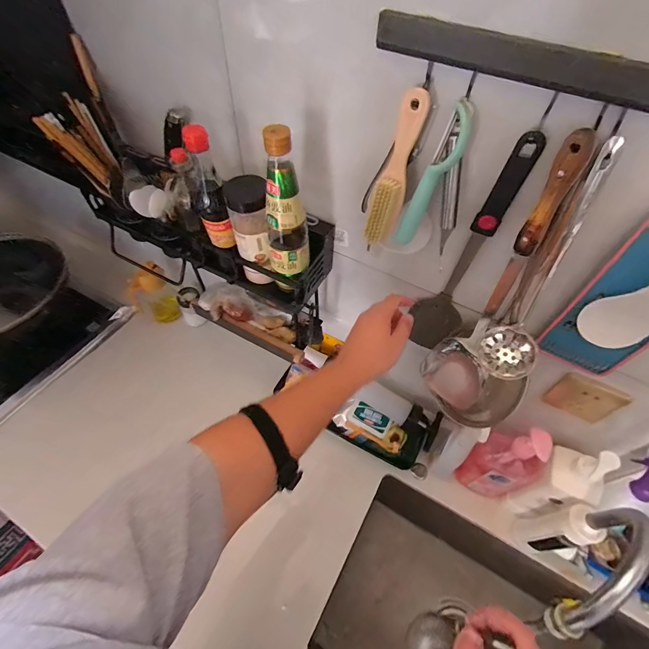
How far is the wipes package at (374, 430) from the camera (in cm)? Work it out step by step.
Opposite edges: (339, 410), (402, 447)
True size across the view ~ 16.5 cm
Size in the image = sqrt((402 - 339)**2 + (447 - 410)**2) = 73 px
Focal length ~ 350 px
Depth = focal length * true size / size in the image = 350 * 16.5 / 73 = 79.1 cm
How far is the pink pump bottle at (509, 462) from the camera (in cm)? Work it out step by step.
Opposite edges: (457, 468), (549, 460)
True size across the view ~ 17.5 cm
Size in the image = sqrt((549 - 457)**2 + (468 - 460)**2) = 92 px
Depth = focal length * true size / size in the image = 350 * 17.5 / 92 = 66.6 cm
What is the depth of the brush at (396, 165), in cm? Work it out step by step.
Opposite edges: (422, 87), (369, 248)
True size across the view ~ 19.5 cm
Size in the image = sqrt((422 - 369)**2 + (248 - 87)**2) = 169 px
Depth = focal length * true size / size in the image = 350 * 19.5 / 169 = 40.4 cm
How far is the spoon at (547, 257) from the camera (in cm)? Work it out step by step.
Opposite edges: (610, 137), (512, 379)
True size across the view ~ 29.0 cm
Size in the image = sqrt((610 - 512)**2 + (379 - 137)**2) = 261 px
Depth = focal length * true size / size in the image = 350 * 29.0 / 261 = 38.9 cm
